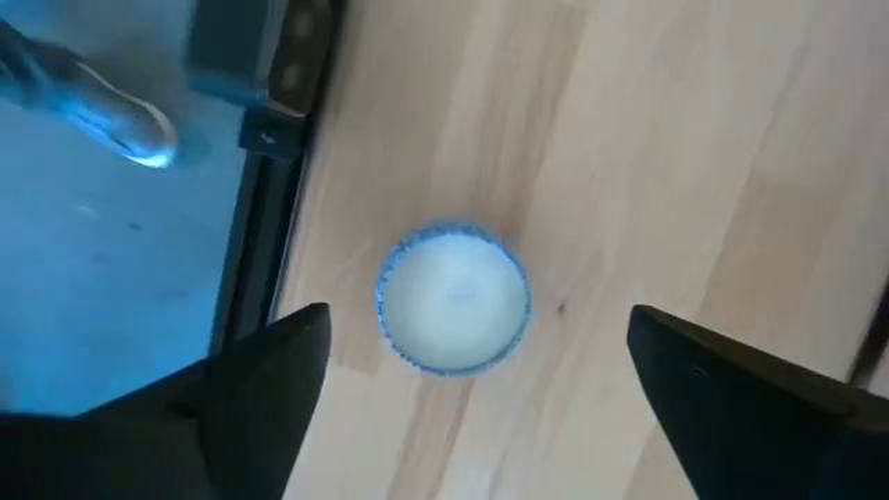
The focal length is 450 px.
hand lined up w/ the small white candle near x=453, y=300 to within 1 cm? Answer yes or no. no
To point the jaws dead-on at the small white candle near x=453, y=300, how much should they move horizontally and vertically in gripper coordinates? left by 0.7 cm, down by 2.5 cm
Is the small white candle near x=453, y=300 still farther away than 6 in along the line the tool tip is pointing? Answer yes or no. no
